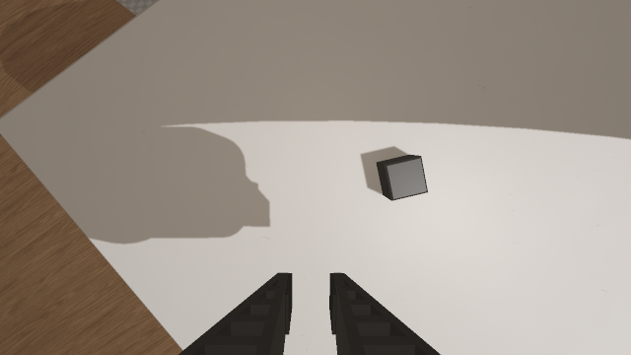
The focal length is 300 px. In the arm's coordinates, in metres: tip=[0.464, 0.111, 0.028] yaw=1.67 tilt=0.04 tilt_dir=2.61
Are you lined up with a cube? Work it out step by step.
Cube: pixel (402, 177)
Spot straight below the gripper: (308, 236)
Offset right in the picture ≈ 0.050 m
Offset up in the picture ≈ 0.039 m
Picture right, in the arm's axes = (cos(yaw), sin(yaw)) = (cos(1.67), sin(1.67)) = (-0.099, 0.995)
Picture up, in the arm's axes = (-sin(yaw), cos(yaw)) = (-0.995, -0.099)
Move = offset right × picture right + offset up × picture up = 0.050 × (-0.099, 0.995) + 0.039 × (-0.995, -0.099) = (-0.044, 0.046) m
New position = tip + move = (0.464, 0.111) + (-0.044, 0.046) = (0.420, 0.157) m
Distance to move = √((-0.044)² + 0.046²) = 0.064 m
Lined up (within 0.02 m)? 0.064 ≥ 0.02, so no
